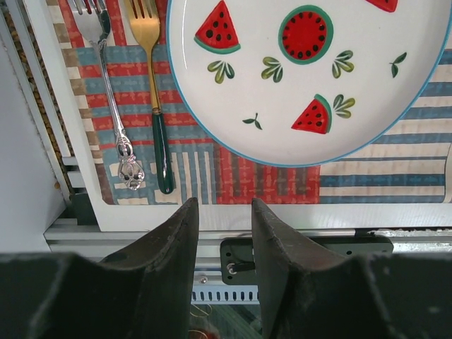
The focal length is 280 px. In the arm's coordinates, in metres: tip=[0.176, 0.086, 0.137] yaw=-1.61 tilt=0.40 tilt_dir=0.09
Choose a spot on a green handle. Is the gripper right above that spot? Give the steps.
Green handle: at (160, 143)
Where the gripper would land: (232, 134)
Error right in the picture ≈ -0.067 m
Error up in the picture ≈ -0.010 m
Picture right, in the arm's axes = (cos(yaw), sin(yaw)) = (cos(-1.61), sin(-1.61)) = (-0.039, -0.999)
Picture up, in the arm's axes = (-sin(yaw), cos(yaw)) = (0.999, -0.039)
Move = error right * picture right + error up * picture up = -0.067 * (-0.039, -0.999) + (-0.010) * (0.999, -0.039) = (-0.007, 0.067) m
Goal = tip + move = (0.176, 0.086) + (-0.007, 0.067) = (0.169, 0.153) m
Distance to move = sqrt((-0.007)^2 + 0.067^2) = 0.067 m
Lined up (within 0.02 m)? 0.067 >= 0.02, so no
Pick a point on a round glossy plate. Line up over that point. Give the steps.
Round glossy plate: at (294, 82)
Where the gripper would land: (232, 134)
Error right in the picture ≈ 0.052 m
Error up in the picture ≈ 0.044 m
Picture right, in the arm's axes = (cos(yaw), sin(yaw)) = (cos(-1.61), sin(-1.61)) = (-0.039, -0.999)
Picture up, in the arm's axes = (-sin(yaw), cos(yaw)) = (0.999, -0.039)
Move = error right * picture right + error up * picture up = 0.052 * (-0.039, -0.999) + 0.044 * (0.999, -0.039) = (0.042, -0.054) m
Goal = tip + move = (0.176, 0.086) + (0.042, -0.054) = (0.218, 0.032) m
Distance to move = sqrt(0.042^2 + (-0.054)^2) = 0.068 m
Lined up already (within 0.02 m)? 0.068 >= 0.02, so no
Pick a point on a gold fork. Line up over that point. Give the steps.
Gold fork: at (142, 20)
Where the gripper would land: (232, 134)
Error right in the picture ≈ -0.071 m
Error up in the picture ≈ 0.092 m
Picture right, in the arm's axes = (cos(yaw), sin(yaw)) = (cos(-1.61), sin(-1.61)) = (-0.039, -0.999)
Picture up, in the arm's axes = (-sin(yaw), cos(yaw)) = (0.999, -0.039)
Move = error right * picture right + error up * picture up = -0.071 * (-0.039, -0.999) + 0.092 * (0.999, -0.039) = (0.095, 0.067) m
Goal = tip + move = (0.176, 0.086) + (0.095, 0.067) = (0.271, 0.153) m
Distance to move = sqrt(0.095^2 + 0.067^2) = 0.116 m
Lined up already (within 0.02 m)? 0.116 >= 0.02, so no
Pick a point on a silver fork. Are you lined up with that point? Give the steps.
Silver fork: at (92, 18)
Where the gripper would land: (232, 134)
Error right in the picture ≈ -0.110 m
Error up in the picture ≈ 0.095 m
Picture right, in the arm's axes = (cos(yaw), sin(yaw)) = (cos(-1.61), sin(-1.61)) = (-0.039, -0.999)
Picture up, in the arm's axes = (-sin(yaw), cos(yaw)) = (0.999, -0.039)
Move = error right * picture right + error up * picture up = -0.110 * (-0.039, -0.999) + 0.095 * (0.999, -0.039) = (0.099, 0.106) m
Goal = tip + move = (0.176, 0.086) + (0.099, 0.106) = (0.275, 0.192) m
Distance to move = sqrt(0.099^2 + 0.106^2) = 0.145 m
Lined up (within 0.02 m)? 0.145 >= 0.02, so no
